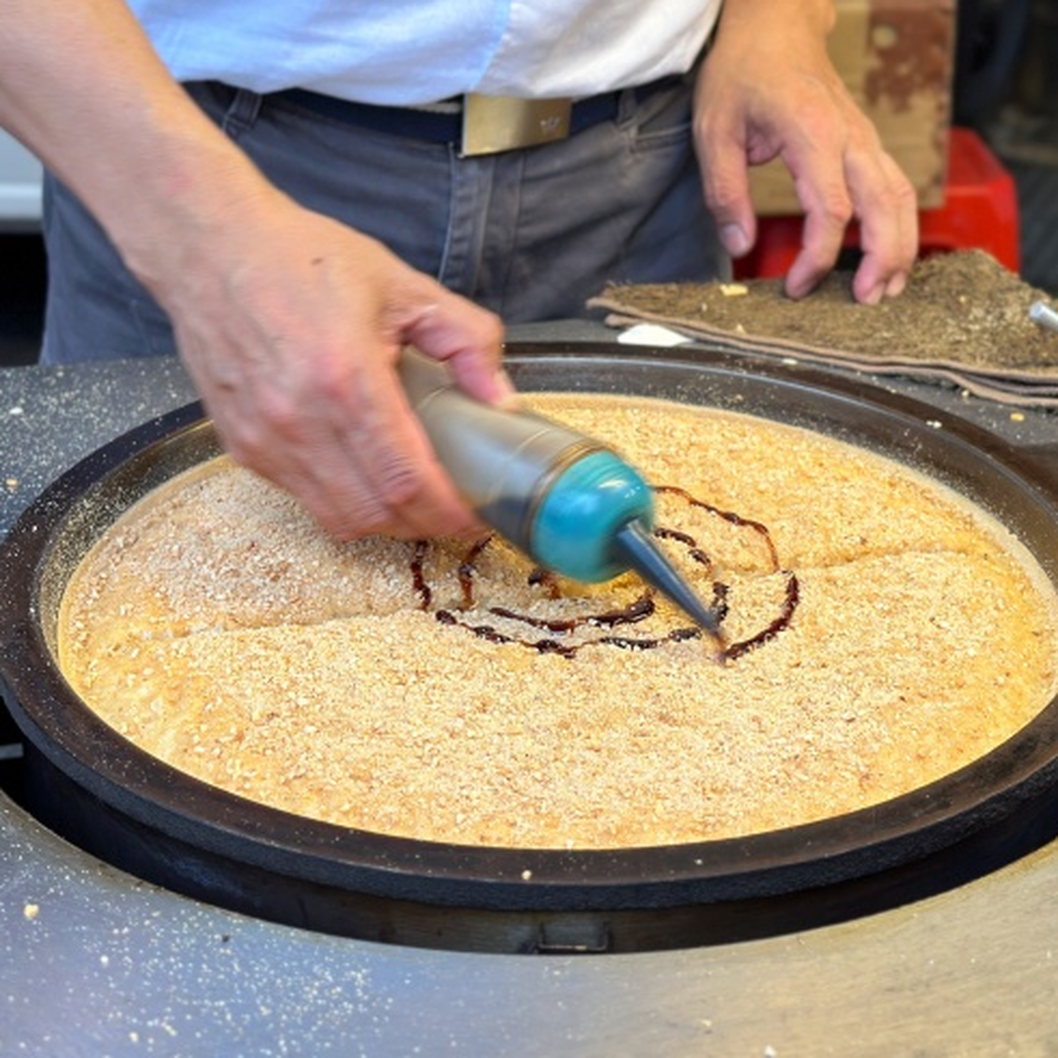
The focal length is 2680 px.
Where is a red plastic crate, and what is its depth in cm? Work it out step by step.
Pixel: (938, 229)
Edge pixels: (735, 261), (1018, 195)
Size in the image = √((1018 - 735)² + (261 - 195)²) = 291 px
Real size ≈ 22.4 cm
Depth = focal length · real size / size in the image = 2680 · 22.4 / 291 = 206.3 cm
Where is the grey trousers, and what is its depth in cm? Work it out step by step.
Pixel: (429, 212)
Edge pixels: (48, 251), (701, 186)
Size in the image = √((701 - 48)² + (251 - 186)²) = 656 px
Real size ≈ 38.4 cm
Depth = focal length · real size / size in the image = 2680 · 38.4 / 656 = 156.9 cm
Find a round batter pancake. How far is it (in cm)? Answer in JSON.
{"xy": [576, 662], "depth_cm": 120.4}
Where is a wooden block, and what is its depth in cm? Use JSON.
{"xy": [886, 59], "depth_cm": 202.5}
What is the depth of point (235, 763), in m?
1.15
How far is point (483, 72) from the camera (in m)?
1.46
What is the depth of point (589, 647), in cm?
121.3
